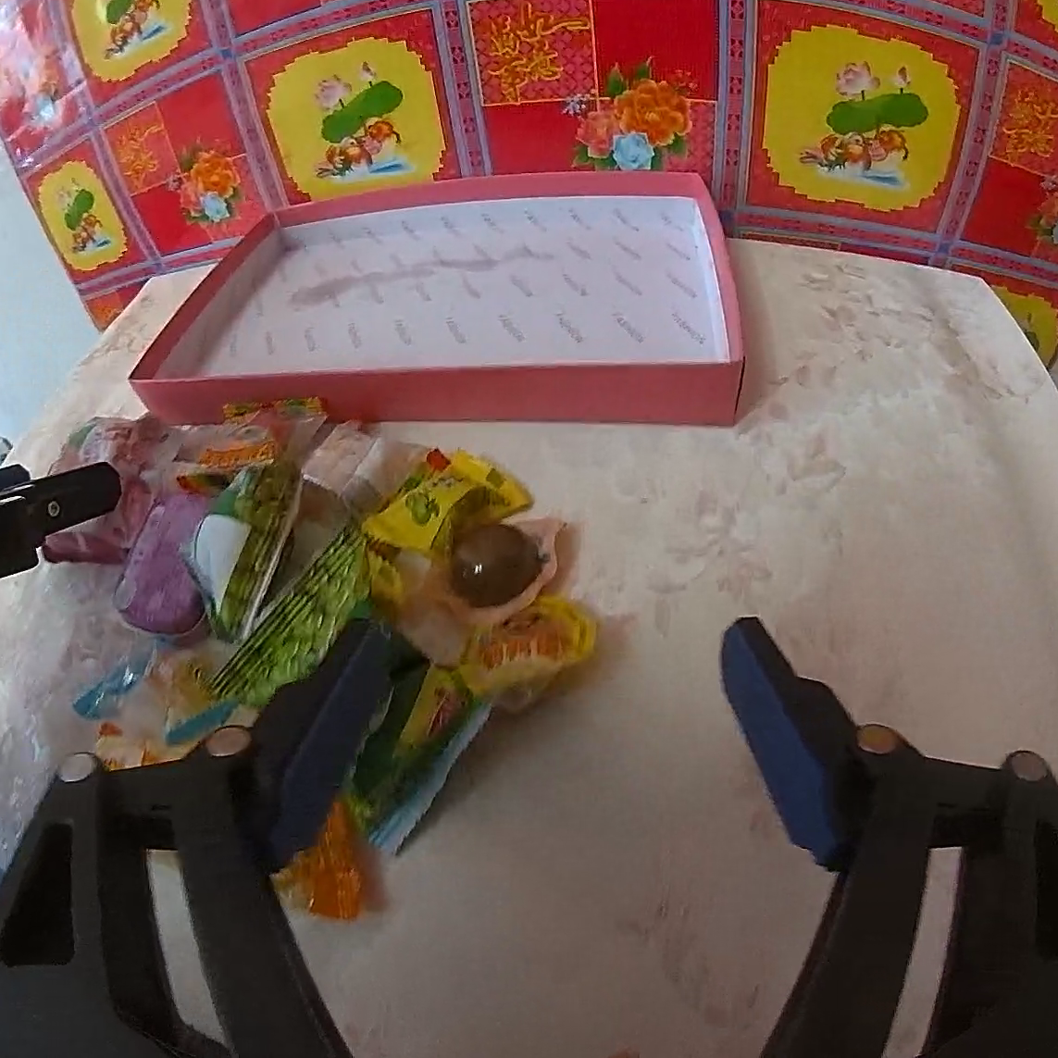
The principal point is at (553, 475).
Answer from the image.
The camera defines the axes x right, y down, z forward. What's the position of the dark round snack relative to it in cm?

(-1.8, 2.6, 16.3)

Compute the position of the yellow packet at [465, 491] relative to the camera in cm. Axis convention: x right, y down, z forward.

(-2.9, 0.6, 17.7)

